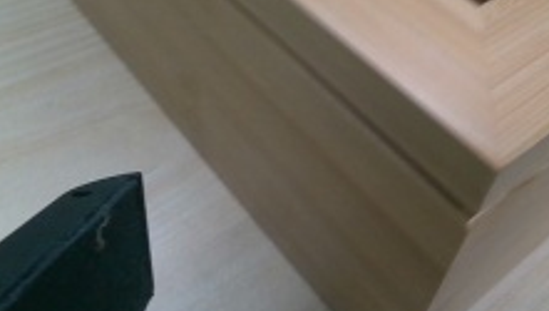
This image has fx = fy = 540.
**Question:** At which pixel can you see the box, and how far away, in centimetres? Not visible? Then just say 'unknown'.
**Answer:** x=416, y=120, 7.3 centimeters

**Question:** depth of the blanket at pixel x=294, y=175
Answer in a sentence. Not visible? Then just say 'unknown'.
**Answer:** unknown

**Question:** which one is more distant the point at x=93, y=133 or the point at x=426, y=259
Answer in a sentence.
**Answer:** I'd go with the point at x=93, y=133.

